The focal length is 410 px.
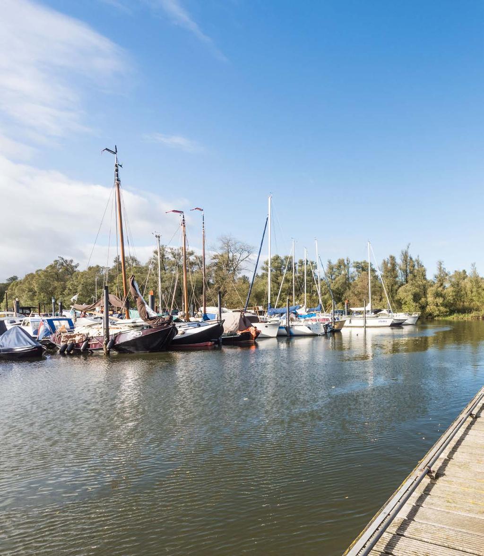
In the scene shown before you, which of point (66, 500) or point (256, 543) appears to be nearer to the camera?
point (256, 543)

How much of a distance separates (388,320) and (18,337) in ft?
158

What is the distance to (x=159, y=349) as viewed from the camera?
30484mm

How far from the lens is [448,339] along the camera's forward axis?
37.9 meters

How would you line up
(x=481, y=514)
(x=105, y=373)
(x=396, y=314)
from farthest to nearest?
1. (x=396, y=314)
2. (x=105, y=373)
3. (x=481, y=514)

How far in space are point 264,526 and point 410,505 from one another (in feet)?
7.64

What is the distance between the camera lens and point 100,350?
1214 inches

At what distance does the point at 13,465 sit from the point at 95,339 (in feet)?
73.6

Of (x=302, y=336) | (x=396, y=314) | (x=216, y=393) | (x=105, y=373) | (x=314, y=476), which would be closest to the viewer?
(x=314, y=476)

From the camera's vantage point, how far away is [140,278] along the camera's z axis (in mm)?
76688

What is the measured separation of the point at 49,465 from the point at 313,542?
622cm

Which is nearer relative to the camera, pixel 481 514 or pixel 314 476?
pixel 481 514

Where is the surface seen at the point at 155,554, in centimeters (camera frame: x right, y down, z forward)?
(-125, 399, 586)

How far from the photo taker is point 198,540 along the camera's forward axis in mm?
6172

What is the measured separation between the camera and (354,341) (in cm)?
3916

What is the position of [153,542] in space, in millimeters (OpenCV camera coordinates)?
(-1346, 4013, 6160)

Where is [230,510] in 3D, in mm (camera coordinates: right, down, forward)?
(-192, 4016, 7004)

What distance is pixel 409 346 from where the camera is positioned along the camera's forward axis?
3341 centimetres

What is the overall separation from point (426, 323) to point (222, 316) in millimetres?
41477

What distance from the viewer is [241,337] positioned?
1479 inches

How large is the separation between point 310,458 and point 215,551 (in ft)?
12.4

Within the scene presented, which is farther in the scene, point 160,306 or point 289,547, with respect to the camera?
point 160,306

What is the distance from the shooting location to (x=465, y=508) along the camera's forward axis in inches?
215
